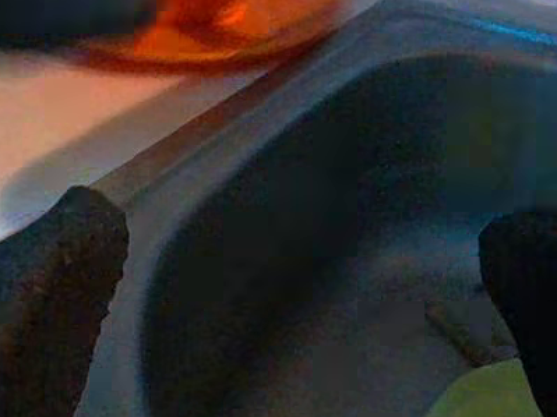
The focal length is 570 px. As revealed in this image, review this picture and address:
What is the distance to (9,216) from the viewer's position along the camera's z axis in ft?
0.66

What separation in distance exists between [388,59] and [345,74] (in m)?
0.04

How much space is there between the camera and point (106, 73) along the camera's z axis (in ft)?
0.96

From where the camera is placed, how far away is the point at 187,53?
300 mm

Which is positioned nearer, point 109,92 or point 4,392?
point 4,392

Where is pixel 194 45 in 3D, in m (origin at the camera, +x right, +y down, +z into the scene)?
(-0.049, -0.094, 0.314)

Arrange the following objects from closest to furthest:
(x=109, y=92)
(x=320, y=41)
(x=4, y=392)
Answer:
(x=4, y=392), (x=109, y=92), (x=320, y=41)

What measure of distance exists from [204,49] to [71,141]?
10.5 cm

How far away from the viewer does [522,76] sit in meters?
0.35

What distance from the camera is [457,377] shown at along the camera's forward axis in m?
0.36

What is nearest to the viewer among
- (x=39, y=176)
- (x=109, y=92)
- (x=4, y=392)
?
(x=4, y=392)

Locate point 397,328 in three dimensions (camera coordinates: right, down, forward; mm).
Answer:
(81, 82, 384)

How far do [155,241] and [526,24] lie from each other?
31.8 cm

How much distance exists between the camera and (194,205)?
215mm

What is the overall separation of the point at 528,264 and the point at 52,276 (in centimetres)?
7.0

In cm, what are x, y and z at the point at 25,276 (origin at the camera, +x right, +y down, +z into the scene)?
(-3.1, 0.8, 6.8)

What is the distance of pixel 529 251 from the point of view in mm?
87

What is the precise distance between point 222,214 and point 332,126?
102mm

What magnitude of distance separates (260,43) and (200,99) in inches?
2.42

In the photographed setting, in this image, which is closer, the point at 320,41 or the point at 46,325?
the point at 46,325

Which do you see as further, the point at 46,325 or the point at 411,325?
the point at 411,325

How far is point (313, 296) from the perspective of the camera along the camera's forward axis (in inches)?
13.87

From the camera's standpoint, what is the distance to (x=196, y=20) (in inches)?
13.29
